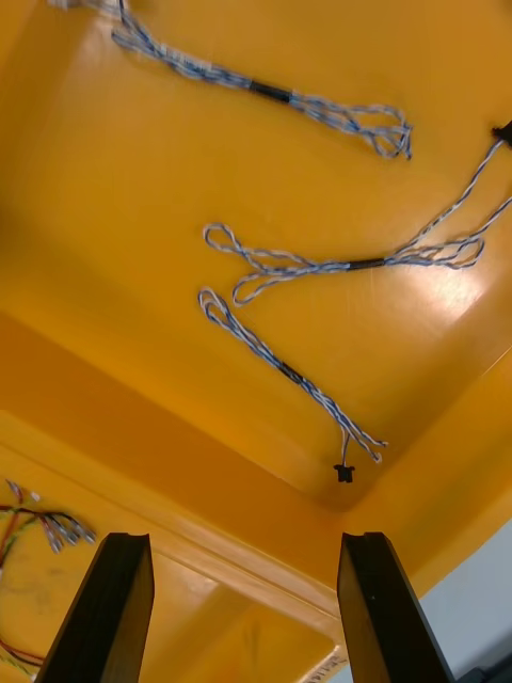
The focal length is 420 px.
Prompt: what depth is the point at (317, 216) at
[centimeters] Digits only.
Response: 22

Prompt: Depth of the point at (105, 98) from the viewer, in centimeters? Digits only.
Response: 20

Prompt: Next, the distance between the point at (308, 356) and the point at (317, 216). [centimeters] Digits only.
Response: 8

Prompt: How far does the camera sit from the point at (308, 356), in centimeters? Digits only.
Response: 25

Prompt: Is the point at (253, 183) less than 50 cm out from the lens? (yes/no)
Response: yes

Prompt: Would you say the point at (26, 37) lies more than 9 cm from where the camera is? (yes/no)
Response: yes

